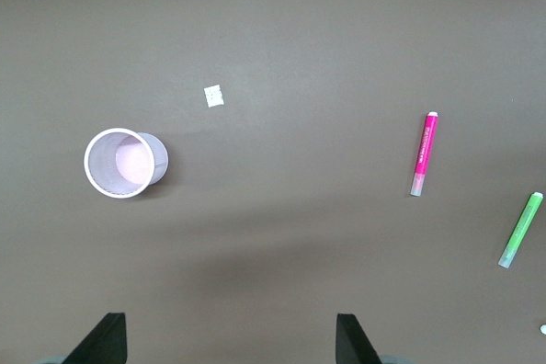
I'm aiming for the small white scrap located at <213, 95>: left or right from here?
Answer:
Left.
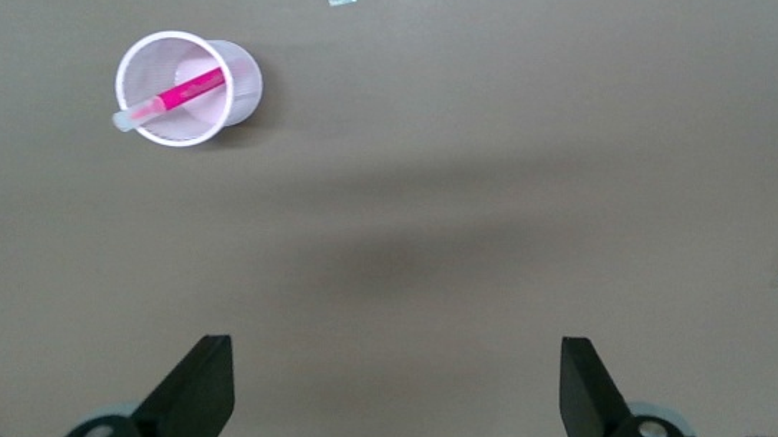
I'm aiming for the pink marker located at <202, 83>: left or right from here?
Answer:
Left.
